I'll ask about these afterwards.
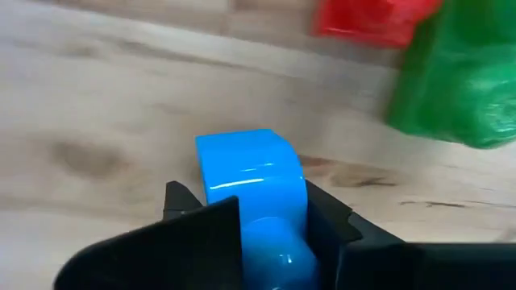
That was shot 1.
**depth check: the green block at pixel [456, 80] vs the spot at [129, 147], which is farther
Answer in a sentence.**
Checking the green block at pixel [456, 80] against the spot at [129, 147], the farther from the camera turns out to be the spot at [129, 147].

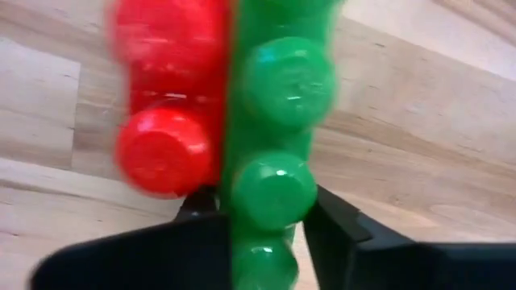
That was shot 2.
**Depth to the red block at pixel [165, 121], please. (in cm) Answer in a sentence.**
The range from the camera to the red block at pixel [165, 121] is 7 cm.

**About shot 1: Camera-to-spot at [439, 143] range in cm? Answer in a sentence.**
The range from the camera to the spot at [439, 143] is 12 cm.

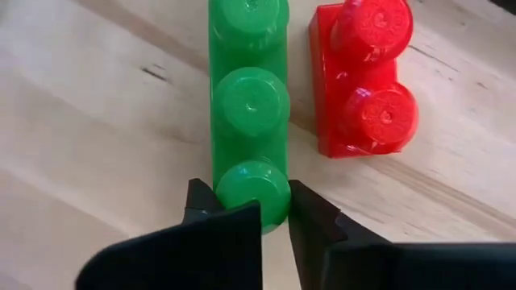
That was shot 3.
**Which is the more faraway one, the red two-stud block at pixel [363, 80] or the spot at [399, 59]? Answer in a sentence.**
Looking at the red two-stud block at pixel [363, 80] and the spot at [399, 59], the one further back is the spot at [399, 59].

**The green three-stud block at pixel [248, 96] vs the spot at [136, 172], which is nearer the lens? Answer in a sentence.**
From the camera's viewpoint, the closer of the green three-stud block at pixel [248, 96] and the spot at [136, 172] is the green three-stud block at pixel [248, 96].

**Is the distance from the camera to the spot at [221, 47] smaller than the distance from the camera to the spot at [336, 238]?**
no

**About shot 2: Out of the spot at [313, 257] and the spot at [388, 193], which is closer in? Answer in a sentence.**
Between the spot at [313, 257] and the spot at [388, 193], the one that comes first in depth is the spot at [313, 257].

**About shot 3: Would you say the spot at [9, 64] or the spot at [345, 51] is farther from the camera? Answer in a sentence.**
Between the spot at [9, 64] and the spot at [345, 51], the greater distance from the camera belongs to the spot at [9, 64].

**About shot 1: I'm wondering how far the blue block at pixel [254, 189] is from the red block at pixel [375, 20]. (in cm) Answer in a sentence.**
The vector from the red block at pixel [375, 20] to the blue block at pixel [254, 189] has a length of 6 cm.

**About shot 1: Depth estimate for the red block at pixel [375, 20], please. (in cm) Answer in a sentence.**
The camera sees the red block at pixel [375, 20] at a depth of 8 cm.

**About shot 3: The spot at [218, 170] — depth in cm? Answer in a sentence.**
The z-distance from the camera to the spot at [218, 170] is 9 cm.

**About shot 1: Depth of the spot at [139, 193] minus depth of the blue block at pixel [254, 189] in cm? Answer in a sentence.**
The depth gap between the blue block at pixel [254, 189] and the farther spot at [139, 193] is 5 cm.

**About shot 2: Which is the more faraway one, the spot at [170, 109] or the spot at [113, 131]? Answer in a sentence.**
Of the spot at [170, 109] and the spot at [113, 131], the one sitting further away is the spot at [113, 131].

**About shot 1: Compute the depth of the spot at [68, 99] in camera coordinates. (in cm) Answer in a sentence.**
The estimated depth of the spot at [68, 99] from the camera is 12 cm.

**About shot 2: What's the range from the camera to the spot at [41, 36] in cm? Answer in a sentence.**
The estimated depth of the spot at [41, 36] from the camera is 8 cm.

